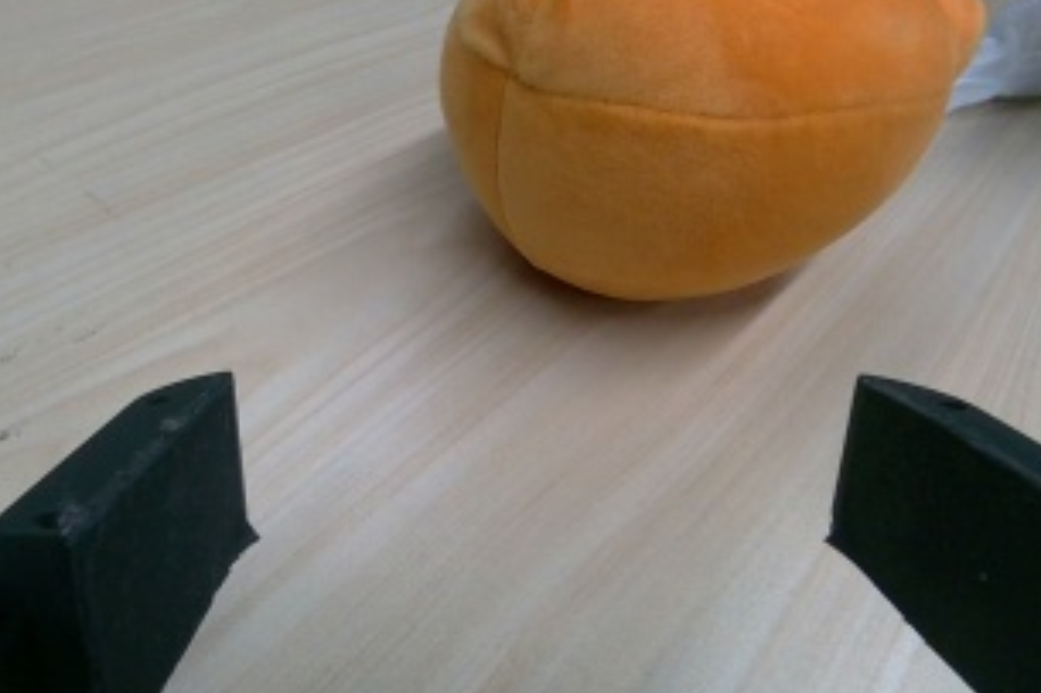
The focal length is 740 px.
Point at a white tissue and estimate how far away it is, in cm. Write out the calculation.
Position in the image: (1039, 46)
Edges: (1016, 0), (1030, 95)
Apparent size = sqrt((1030 - 1016)^2 + (95 - 0)^2) = 96 px
Actual size: about 4.2 cm
Distance from the camera = focal length * actual size / apparent size = 740 * 4.2 / 96 = 32.4 cm
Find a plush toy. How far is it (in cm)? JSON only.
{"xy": [694, 97], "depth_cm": 15.1}
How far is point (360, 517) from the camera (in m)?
0.168
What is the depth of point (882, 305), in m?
0.236
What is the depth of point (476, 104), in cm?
17.7
